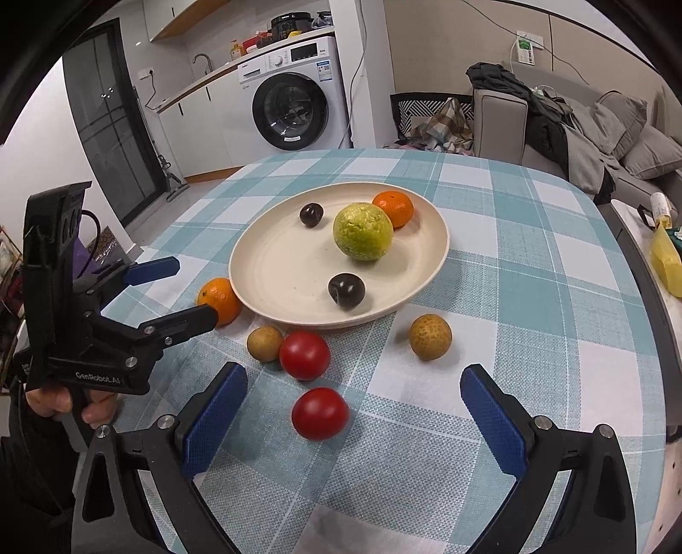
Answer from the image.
If pixel size alone were used to judge real size, would that method underestimate or overestimate the red tomato at (320,412) relative to the green guava?
Overestimate.

Sorting items by how far they are from the camera, closest first, does the red tomato at (320,412) come after the green guava?
No.

Is the red tomato at (320,412)'s pixel column index in the image lower than the brownish fruit at (429,331)'s?
Yes.

Trimming the image from the bottom edge upward, which of the red tomato at (320,412) or the green guava stays visible longer?
The green guava.

If x increases rightward in the image, is the image x of the red tomato at (320,412) minus the image x of the brownish fruit at (429,331) positive or negative?
Negative.

